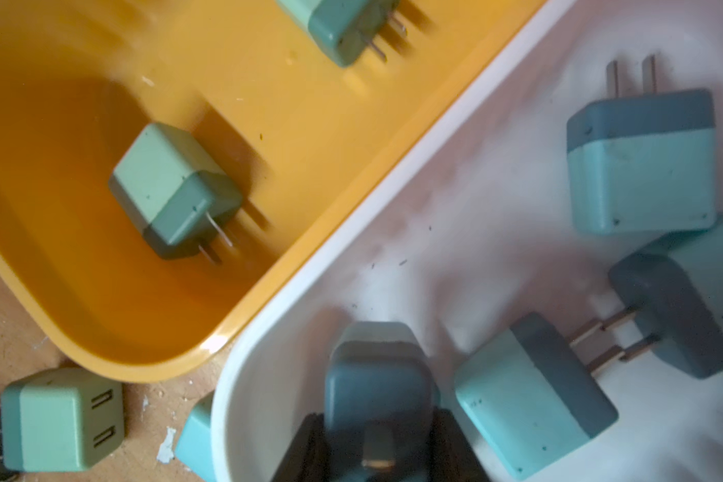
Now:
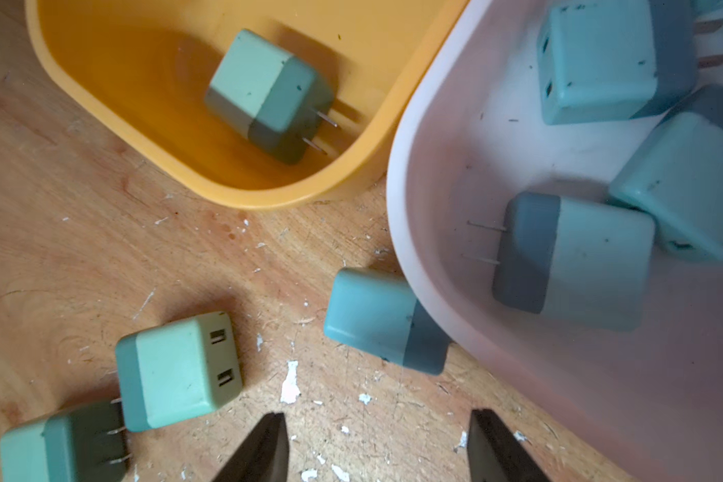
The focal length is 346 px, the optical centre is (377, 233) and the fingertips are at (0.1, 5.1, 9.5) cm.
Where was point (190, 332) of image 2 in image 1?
[70, 400]
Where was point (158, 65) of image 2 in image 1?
[75, 117]
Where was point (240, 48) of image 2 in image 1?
[145, 145]
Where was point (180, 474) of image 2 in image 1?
out of view
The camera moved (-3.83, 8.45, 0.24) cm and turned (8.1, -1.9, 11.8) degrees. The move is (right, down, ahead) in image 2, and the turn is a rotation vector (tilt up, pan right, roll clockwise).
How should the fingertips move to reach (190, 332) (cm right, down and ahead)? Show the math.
In image 1: (70, 400)
Lens distortion: small
Without the rotation = (70, 400) rotated by (-8.1, 1.9, -11.8) degrees = (110, 524)
Shift in y = 524 - 332 = 192 px
Pixels from centre = 524 - 233 = 291 px
Depth = (focal length · move down - pixels from centre · move ahead) / shift = (346 · 8.45 - 291 · 0.24) / 192 = (2923.7 - 69.84) / 192 = 2853.86 / 192 = 14.9 cm
Right of the camera ≈ -8.1 cm
Down from the camera ≈ 3.9 cm
From the fingertips = (right, down, depth) - fingertips = (-8.1, 3.9, 14.9) - (0.1, 5.1, 9.5) = (-8.2, -1.2, 5.4) cm
Between the fingers? no
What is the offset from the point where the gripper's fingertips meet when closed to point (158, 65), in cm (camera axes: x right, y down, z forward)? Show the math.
In image 1: (75, 117)
Lens distortion: small
Without the rotation = (75, 117) rotated by (-8.1, 1.9, -11.8) degrees = (90, 230)
Shift in y = 230 - 65 = 165 px
Pixels from centre = 230 - 233 = -3 px
Depth = (focal length · move down - pixels from centre · move ahead) / shift = (346 · 8.45 - (-3) · 0.24) / 165 = (2923.7 - (-0.72)) / 165 = 2924.42 / 165 = 17.7 cm
Right of the camera ≈ -11.2 cm
Down from the camera ≈ -8.0 cm
From the fingertips = (right, down, depth) - fingertips = (-11.2, -8.0, 17.7) - (0.1, 5.1, 9.5) = (-11.3, -13.1, 8.2) cm
Between the fingers? no
